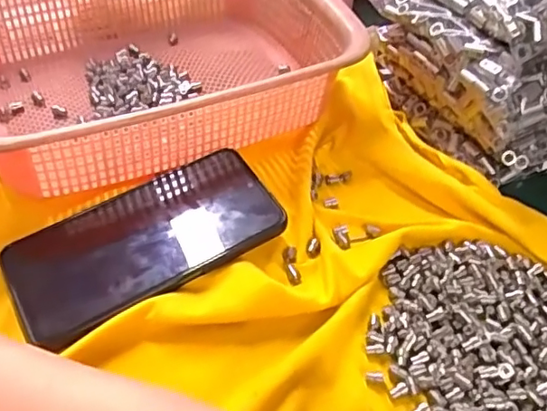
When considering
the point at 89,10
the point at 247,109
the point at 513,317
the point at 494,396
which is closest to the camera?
the point at 494,396

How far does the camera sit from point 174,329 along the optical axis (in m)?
0.317

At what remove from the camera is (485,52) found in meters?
0.369

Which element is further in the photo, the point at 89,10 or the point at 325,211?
the point at 89,10

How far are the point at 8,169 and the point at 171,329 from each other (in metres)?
0.179

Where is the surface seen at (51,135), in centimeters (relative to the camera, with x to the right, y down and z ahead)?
(-12.4, -3.9, 31.6)

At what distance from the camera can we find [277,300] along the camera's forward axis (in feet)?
1.070

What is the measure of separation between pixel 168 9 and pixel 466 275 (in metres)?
0.352

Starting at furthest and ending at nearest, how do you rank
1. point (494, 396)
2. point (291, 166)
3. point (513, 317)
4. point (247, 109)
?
point (291, 166) → point (247, 109) → point (513, 317) → point (494, 396)

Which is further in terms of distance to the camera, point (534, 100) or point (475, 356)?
point (534, 100)

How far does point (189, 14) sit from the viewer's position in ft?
1.755

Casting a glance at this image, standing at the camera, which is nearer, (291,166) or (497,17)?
(497,17)

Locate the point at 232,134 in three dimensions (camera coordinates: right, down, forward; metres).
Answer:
(-0.028, -0.049, 0.398)

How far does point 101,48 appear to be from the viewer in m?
0.507

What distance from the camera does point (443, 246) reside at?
379 millimetres

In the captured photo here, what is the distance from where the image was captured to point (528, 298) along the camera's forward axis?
0.354 m

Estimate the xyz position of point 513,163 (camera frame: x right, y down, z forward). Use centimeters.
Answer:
(16.5, -2.9, 40.0)

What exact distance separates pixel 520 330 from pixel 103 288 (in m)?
0.242

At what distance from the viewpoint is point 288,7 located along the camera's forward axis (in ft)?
1.666

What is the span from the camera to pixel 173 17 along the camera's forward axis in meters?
0.534

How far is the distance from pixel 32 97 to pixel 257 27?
21.0cm

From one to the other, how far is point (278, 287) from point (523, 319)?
0.148m

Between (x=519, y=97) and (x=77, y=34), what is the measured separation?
14.52 inches
